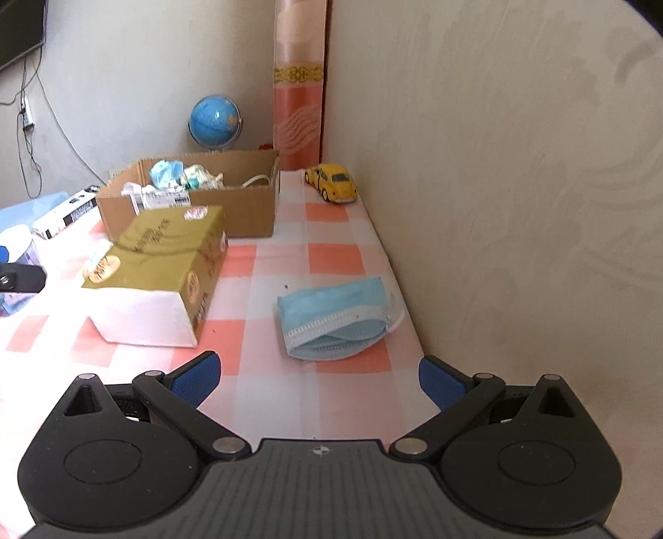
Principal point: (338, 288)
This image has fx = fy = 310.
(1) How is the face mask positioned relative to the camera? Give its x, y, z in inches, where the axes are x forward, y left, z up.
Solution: (8.4, -0.3, -1.0)
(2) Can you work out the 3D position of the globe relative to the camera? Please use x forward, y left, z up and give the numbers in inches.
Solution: (37.8, 15.4, 23.2)
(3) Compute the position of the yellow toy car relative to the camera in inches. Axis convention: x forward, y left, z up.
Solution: (16.6, -0.5, 5.8)
